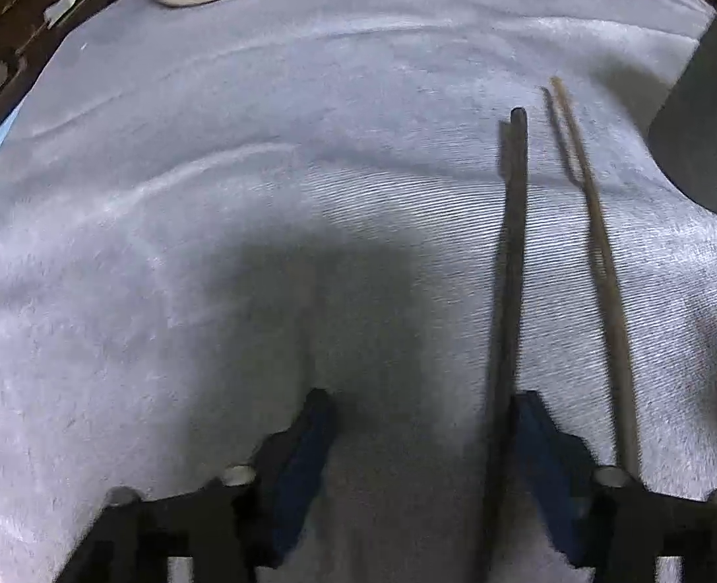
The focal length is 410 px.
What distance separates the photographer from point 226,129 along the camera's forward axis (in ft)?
0.55

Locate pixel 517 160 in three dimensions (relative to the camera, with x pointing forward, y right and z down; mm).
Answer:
(148, 63, -53)

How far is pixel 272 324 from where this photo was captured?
0.422 ft

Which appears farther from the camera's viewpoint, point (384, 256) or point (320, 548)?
point (384, 256)

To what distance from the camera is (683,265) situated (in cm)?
12.4

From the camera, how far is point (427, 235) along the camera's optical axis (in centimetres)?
13.7

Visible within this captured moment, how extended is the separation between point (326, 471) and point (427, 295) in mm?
64

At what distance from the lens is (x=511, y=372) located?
0.12 m

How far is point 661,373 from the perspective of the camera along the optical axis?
0.11 meters

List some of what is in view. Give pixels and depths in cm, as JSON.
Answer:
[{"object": "grey cloth", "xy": [222, 186], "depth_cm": 15.4}]

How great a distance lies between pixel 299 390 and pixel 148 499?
0.218 ft

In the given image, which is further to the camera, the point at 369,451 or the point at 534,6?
the point at 534,6

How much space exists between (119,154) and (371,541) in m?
0.20

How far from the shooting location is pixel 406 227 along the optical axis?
0.14 metres

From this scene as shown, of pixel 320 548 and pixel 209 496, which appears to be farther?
pixel 320 548

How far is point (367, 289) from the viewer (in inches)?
5.16

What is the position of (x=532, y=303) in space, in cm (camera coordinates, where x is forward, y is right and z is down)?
(12.4, 5.7, 0.4)

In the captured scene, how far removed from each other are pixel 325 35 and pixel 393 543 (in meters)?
0.24
